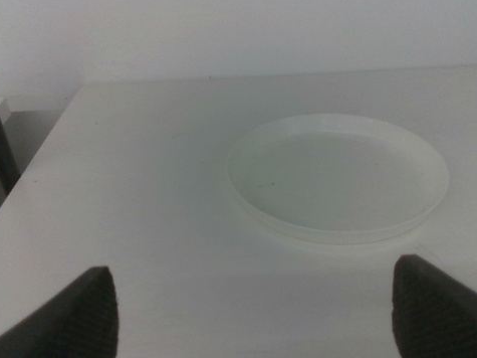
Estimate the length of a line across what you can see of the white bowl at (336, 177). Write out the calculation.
True size ≈ 18.4 cm
Edges: (229, 179), (449, 179)
Size in the image = 449 - 229 = 220 px
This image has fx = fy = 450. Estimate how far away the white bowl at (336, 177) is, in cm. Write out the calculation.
Depth = focal length × true size / size in the image = 450 × 18.4 / 220 = 37.6 cm
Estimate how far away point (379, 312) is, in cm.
28.2
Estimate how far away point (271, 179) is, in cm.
40.8
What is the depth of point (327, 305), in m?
0.288
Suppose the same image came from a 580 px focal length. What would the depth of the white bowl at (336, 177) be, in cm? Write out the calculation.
Depth = focal length × true size / size in the image = 580 × 18.4 / 220 = 48.5 cm
